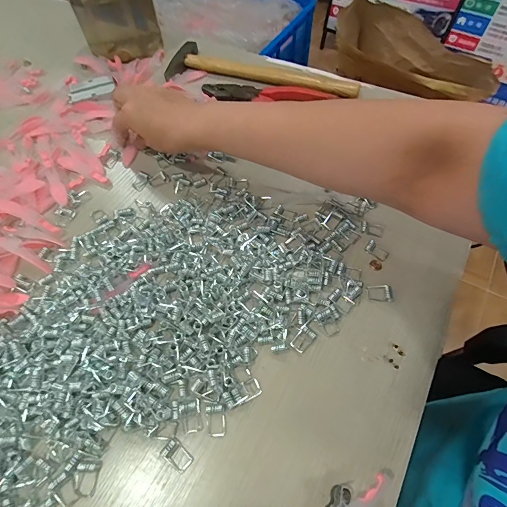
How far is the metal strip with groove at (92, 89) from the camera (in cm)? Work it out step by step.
Edge pixels: (68, 95), (116, 82)
Real span across the view ≈ 7.0 cm
Span in pixels = sqrt((116 - 68)^2 + (95 - 82)^2) = 50 px
Focal length ≈ 330 px
Distance = focal length * real span / span in pixels = 330 * 7.0 / 50 = 46.2 cm
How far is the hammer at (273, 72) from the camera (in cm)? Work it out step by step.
Edge pixels: (168, 64), (360, 84)
Real span across the view ≈ 27.2 cm
Span in pixels = sqrt((360 - 168)^2 + (84 - 64)^2) = 193 px
Distance = focal length * real span / span in pixels = 330 * 27.2 / 193 = 46.5 cm
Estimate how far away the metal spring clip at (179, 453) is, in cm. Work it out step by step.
Edge pixels: (165, 444), (189, 466)
Real span across the view ≈ 2.5 cm
Span in pixels = sqrt((189 - 165)^2 + (466 - 444)^2) = 33 px
Distance = focal length * real span / span in pixels = 330 * 2.5 / 33 = 25.0 cm
